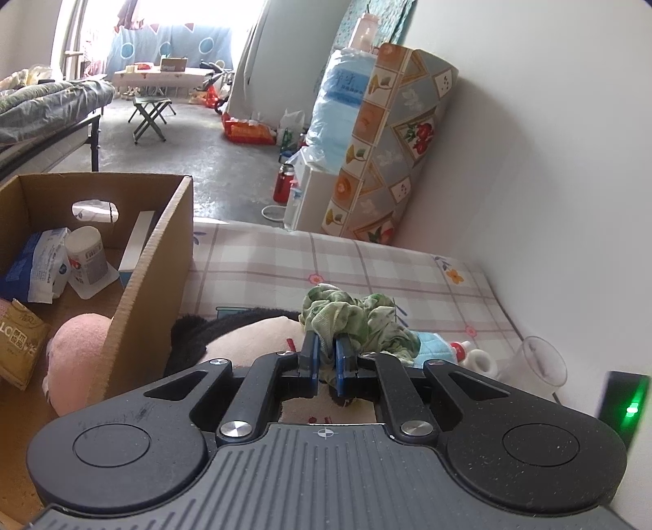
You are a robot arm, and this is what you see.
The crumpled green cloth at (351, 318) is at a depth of 5.2 inches.
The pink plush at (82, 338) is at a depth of 6.2 inches.
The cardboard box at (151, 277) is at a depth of 7.6 inches.
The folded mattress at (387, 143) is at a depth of 25.1 inches.
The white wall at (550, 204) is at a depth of 15.4 inches.
